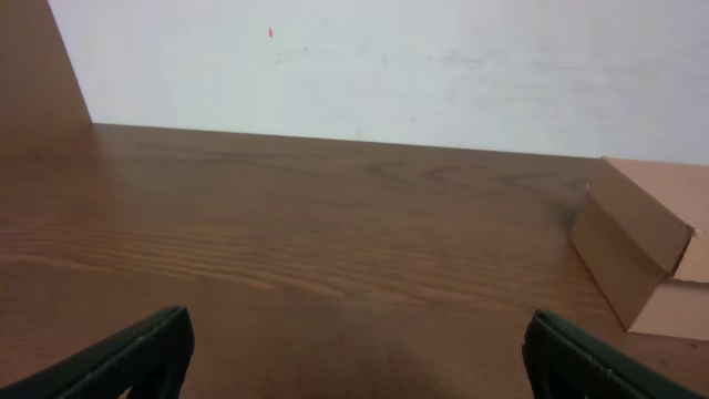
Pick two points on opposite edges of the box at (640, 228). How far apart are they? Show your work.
True size ≈ 15.8 cm
Endpoints: (640, 161), (640, 331)
Apparent size = 331 - 161 = 170 px
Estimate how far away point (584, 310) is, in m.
0.322
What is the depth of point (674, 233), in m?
0.258
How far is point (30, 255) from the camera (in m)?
0.364
